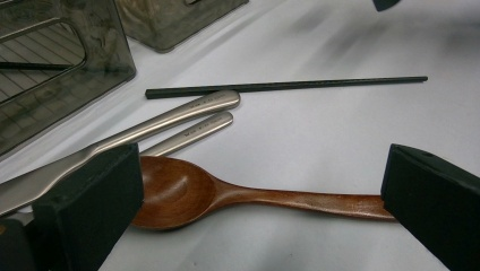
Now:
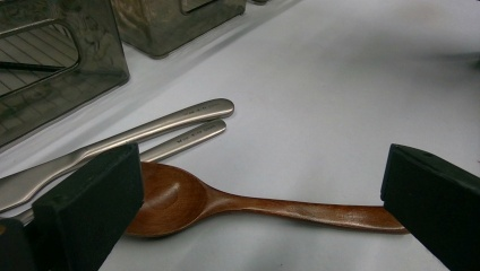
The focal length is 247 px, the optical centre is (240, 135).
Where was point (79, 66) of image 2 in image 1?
[86, 63]
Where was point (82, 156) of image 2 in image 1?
[93, 152]
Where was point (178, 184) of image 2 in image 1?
[186, 177]
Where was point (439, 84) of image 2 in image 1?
[457, 66]
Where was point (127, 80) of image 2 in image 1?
[134, 76]
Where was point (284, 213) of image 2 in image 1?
[293, 204]
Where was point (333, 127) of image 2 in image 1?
[343, 115]
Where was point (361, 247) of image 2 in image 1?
[372, 237]
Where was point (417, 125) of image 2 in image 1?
[431, 111]
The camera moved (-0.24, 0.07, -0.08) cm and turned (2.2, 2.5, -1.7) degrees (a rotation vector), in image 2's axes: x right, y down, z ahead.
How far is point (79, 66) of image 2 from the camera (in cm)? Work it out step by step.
Match in image 1: (86, 63)
Lens distortion: small
Without the rotation = (86, 63) rotated by (-2.2, -2.5, 1.7) degrees = (75, 67)
Shift in x = 75 - 79 = -4 px, too small to triangulate
Depth ≈ 16.4 cm
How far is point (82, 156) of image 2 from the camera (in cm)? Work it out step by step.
Match in image 1: (93, 152)
Lens distortion: small
Without the rotation = (93, 152) rotated by (-2.2, -2.5, 1.7) degrees = (77, 157)
Shift in x = 77 - 82 = -5 px, too small to triangulate
Depth ≈ 15.1 cm
